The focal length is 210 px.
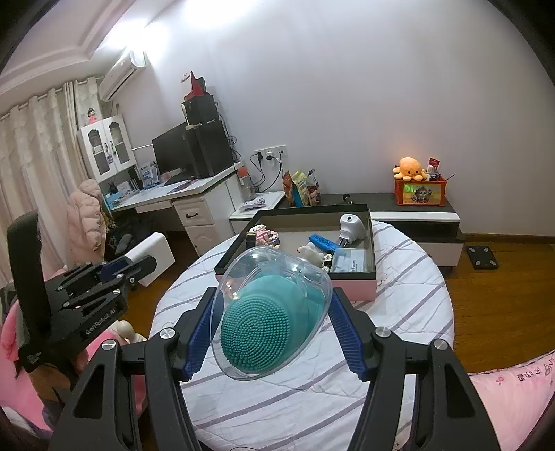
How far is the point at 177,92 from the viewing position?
142.2cm

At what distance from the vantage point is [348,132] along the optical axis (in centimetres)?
120.4

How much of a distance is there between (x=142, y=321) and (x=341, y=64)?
2.301 meters

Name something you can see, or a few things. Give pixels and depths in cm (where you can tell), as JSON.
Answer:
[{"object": "box", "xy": [350, 290]}, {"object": "teal bristled brush", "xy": [257, 333], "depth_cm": 8.8}, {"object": "clear plastic case", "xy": [278, 278]}]

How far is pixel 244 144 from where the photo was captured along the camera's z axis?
151.8 cm

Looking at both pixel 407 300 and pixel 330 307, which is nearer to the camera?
pixel 330 307

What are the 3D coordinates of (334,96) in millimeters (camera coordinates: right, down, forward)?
(384, -891, 1100)

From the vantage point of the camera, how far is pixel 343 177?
1.385 metres

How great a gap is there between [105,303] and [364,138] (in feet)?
4.768

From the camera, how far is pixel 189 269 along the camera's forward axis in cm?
50.4

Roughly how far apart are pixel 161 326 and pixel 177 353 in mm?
362

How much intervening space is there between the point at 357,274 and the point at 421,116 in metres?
1.317

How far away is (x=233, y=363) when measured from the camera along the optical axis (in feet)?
0.281

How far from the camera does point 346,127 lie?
1187 millimetres

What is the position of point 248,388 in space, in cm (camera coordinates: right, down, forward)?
(-3.3, 19.5, 22.7)

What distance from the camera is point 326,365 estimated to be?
0.234m

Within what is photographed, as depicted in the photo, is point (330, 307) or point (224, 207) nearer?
point (330, 307)

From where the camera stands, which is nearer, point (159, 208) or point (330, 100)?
point (330, 100)
